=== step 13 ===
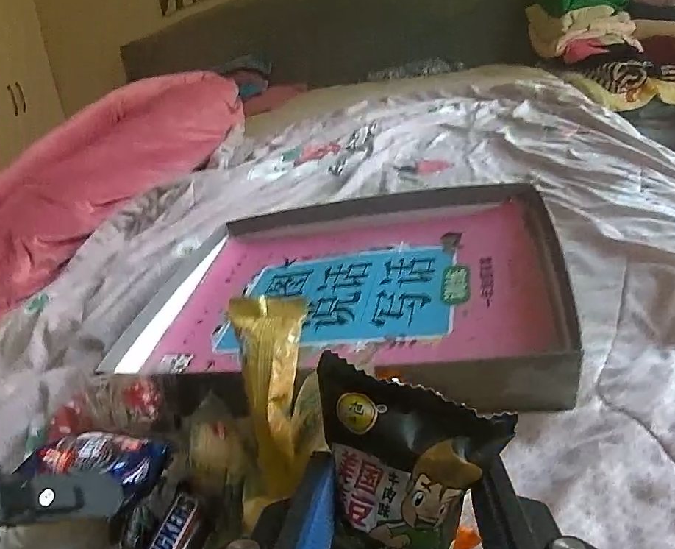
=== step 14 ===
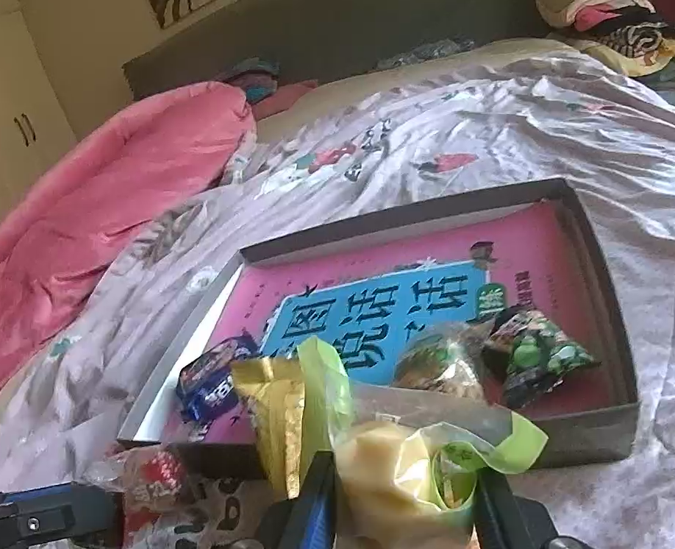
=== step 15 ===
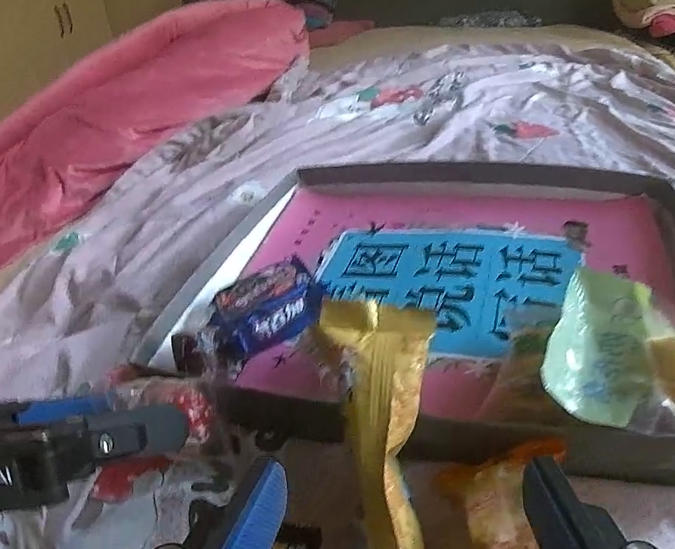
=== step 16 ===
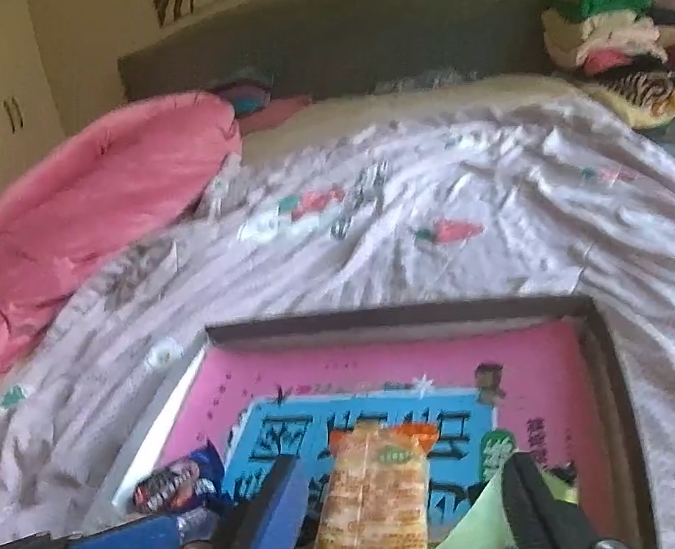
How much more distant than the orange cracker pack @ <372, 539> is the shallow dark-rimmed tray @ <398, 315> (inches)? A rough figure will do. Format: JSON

{"result_in": 7}

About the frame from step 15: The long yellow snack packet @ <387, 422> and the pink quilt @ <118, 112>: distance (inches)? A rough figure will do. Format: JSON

{"result_in": 29}

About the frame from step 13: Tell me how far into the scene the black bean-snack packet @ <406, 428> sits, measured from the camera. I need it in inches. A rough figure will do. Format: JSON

{"result_in": 4}

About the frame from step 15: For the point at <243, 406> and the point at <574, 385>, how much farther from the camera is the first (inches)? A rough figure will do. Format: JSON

{"result_in": 2}

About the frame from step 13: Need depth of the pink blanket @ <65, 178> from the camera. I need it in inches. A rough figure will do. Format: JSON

{"result_in": 29}

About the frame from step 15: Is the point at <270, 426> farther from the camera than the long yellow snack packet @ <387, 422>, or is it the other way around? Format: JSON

{"result": "point at <270, 426>"}

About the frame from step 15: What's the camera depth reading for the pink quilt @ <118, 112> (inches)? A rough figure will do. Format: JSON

{"result_in": 26}

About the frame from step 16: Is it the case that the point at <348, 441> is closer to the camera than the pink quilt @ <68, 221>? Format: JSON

{"result": true}

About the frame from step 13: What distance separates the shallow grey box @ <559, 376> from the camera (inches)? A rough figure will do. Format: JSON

{"result_in": 7}

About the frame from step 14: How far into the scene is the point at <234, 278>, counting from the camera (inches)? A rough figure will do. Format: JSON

{"result_in": 16}

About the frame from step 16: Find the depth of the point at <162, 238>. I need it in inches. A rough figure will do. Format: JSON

{"result_in": 24}

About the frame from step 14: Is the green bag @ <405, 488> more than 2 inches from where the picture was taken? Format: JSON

{"result": true}

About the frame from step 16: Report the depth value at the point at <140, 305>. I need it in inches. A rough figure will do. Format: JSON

{"result_in": 20}

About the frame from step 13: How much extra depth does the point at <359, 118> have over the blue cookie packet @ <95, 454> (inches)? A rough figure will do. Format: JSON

{"result_in": 26}

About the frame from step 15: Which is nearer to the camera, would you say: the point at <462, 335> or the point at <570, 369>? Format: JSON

{"result": "point at <570, 369>"}

